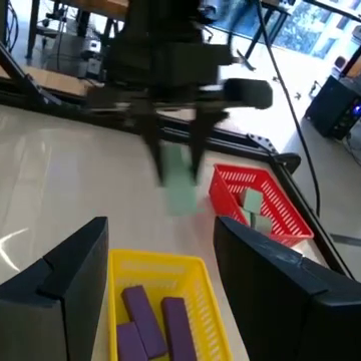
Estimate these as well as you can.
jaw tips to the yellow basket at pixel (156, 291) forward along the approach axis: 21.2 centimeters.
